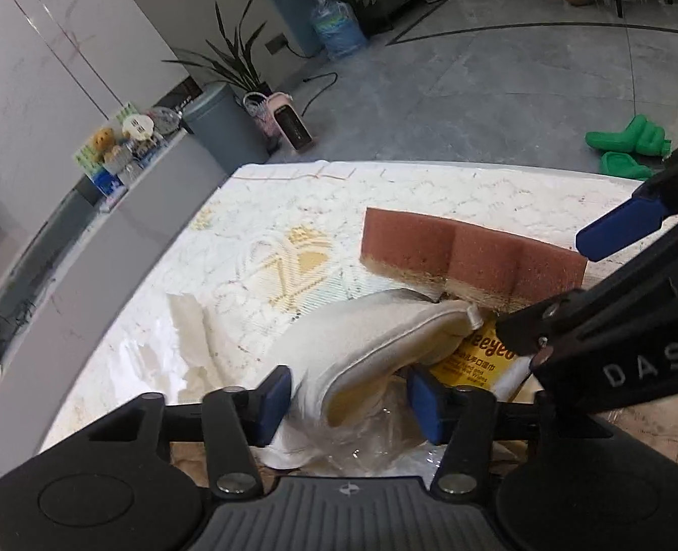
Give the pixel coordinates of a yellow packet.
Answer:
(479, 360)

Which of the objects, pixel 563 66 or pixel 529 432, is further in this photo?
pixel 563 66

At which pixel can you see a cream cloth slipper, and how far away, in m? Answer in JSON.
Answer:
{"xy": [372, 345], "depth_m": 0.127}

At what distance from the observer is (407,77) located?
139.3 centimetres

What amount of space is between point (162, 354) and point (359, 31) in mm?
2268

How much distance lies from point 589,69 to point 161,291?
1.34 metres

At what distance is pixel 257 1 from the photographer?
1674 mm

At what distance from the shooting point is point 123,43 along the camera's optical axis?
1.28 metres

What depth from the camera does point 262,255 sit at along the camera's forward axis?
0.34 metres

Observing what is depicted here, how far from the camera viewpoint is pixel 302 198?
1.203 feet

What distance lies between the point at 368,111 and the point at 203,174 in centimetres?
74.5

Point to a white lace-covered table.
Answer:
(448, 194)

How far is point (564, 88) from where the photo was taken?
897mm

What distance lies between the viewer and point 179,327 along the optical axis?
0.881 feet

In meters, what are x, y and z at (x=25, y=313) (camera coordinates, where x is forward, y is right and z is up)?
(1.213, -1.369, -0.154)

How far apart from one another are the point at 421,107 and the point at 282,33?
124.7 centimetres

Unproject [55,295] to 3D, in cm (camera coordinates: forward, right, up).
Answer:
(115.5, -109.9, -6.9)

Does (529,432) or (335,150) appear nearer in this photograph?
(529,432)

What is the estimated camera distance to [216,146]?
140.1cm

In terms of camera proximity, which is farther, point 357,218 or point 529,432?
point 357,218
